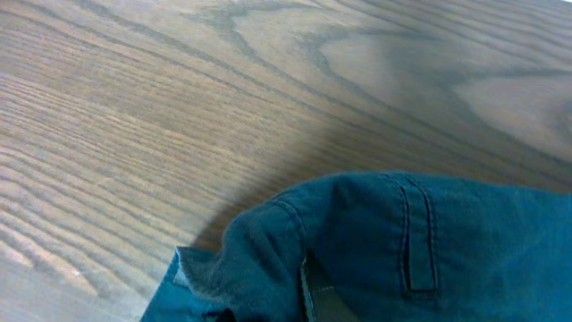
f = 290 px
What's the distance to the spot at pixel x=72, y=269 from the camera position (millimeters)? Answer in a sentence.
It's about 228mm away.
For this image, determine the depth of the spot at pixel x=330, y=18. (Unit: millimeters) Answer in a sentence.
The depth is 254mm.
Tell me the distance between the spot at pixel x=107, y=204 and the spot at pixel x=323, y=56. (Unit: millimeters) Tell me briefly.
Best guess: 218mm.
Compute the depth of the spot at pixel x=107, y=204 in camera coordinates. (Unit: millimeters) Tell me briefly.
Roughly 237mm from the viewpoint.
depth of the spot at pixel x=323, y=56
(Unit: millimeters) Answer in a sentence.
The camera is 248mm from the spot at pixel x=323, y=56.
